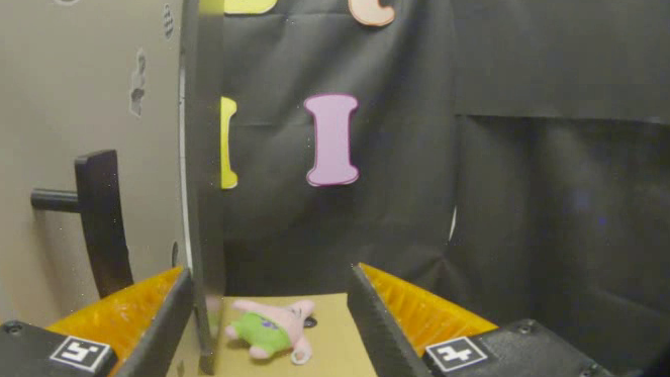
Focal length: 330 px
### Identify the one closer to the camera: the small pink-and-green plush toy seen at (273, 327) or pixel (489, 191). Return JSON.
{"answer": "small pink-and-green plush toy seen at (273, 327)"}

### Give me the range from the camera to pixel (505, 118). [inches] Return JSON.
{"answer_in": 34.0}

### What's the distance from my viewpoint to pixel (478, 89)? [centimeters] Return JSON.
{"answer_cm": 91.8}

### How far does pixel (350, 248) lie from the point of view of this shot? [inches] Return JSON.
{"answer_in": 42.4}

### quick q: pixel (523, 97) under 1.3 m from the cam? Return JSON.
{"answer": true}

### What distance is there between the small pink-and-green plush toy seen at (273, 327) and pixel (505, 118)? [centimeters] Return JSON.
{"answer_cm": 86.8}

